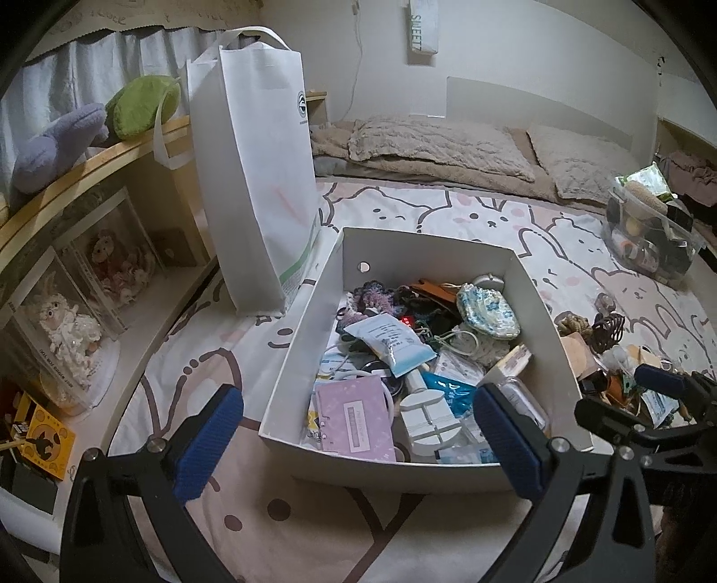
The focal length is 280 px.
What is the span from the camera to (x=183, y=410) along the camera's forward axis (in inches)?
11.01

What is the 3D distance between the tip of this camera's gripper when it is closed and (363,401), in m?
0.129

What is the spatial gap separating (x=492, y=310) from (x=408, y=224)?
33.5cm

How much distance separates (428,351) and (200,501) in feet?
0.982

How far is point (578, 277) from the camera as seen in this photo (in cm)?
46.6

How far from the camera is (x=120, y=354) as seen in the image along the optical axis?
0.318m

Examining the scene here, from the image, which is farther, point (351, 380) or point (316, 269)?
point (316, 269)

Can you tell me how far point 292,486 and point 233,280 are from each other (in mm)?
278

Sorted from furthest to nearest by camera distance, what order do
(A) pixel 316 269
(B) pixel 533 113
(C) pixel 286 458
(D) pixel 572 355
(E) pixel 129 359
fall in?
(B) pixel 533 113 → (A) pixel 316 269 → (E) pixel 129 359 → (D) pixel 572 355 → (C) pixel 286 458

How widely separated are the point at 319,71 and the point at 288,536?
4.941 feet

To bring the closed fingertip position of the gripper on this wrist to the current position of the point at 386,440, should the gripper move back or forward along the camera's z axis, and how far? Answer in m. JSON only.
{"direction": "forward", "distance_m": 0.097}

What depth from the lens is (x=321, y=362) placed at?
32.7cm

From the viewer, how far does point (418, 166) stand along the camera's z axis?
0.795 m

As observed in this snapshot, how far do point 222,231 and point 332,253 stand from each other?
0.147 meters

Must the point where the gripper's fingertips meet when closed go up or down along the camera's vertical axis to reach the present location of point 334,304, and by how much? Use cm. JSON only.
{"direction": "up", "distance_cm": 3.9}

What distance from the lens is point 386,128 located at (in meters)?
0.788

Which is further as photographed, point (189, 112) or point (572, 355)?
point (572, 355)

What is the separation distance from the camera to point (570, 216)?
65.0 cm

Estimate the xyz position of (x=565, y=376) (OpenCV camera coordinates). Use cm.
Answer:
(20.2, 6.5, 20.2)

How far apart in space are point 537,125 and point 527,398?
1306mm

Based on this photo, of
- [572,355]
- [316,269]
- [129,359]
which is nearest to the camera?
[572,355]

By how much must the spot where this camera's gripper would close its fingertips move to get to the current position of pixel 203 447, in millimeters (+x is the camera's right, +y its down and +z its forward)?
(-50, 11, -59)

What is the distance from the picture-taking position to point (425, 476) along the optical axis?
0.167 metres

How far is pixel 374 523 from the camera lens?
200mm

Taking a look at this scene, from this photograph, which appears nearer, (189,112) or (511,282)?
(189,112)

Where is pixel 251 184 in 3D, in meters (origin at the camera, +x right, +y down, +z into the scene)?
(-0.121, -0.143, 0.281)

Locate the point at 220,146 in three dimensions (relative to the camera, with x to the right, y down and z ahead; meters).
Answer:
(-0.149, -0.179, 0.240)
